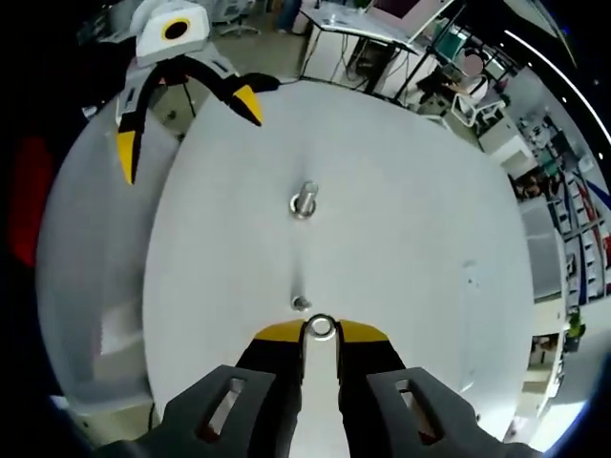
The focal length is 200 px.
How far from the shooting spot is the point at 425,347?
269mm

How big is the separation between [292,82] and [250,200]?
342 millimetres

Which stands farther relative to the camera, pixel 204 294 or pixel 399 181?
pixel 399 181

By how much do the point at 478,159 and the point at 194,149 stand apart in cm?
83.7

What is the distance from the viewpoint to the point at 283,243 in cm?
27.2

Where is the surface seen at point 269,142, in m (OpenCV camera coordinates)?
(-0.077, -0.156, 0.319)

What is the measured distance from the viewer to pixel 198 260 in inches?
9.36

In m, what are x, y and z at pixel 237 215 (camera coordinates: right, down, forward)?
(-0.108, -0.025, 0.270)

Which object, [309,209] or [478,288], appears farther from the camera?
[478,288]

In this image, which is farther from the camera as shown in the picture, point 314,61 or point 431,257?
point 314,61

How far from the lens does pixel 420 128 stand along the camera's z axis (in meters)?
0.45

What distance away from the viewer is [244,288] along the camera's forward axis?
0.796ft

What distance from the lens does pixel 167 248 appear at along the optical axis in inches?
9.09

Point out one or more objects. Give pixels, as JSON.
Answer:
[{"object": "small silver metal ring", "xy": [320, 327]}]

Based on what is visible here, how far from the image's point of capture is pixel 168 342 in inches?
7.55

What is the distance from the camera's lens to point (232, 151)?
0.30m

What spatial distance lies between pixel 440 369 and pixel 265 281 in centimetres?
35.8

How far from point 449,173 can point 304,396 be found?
562mm
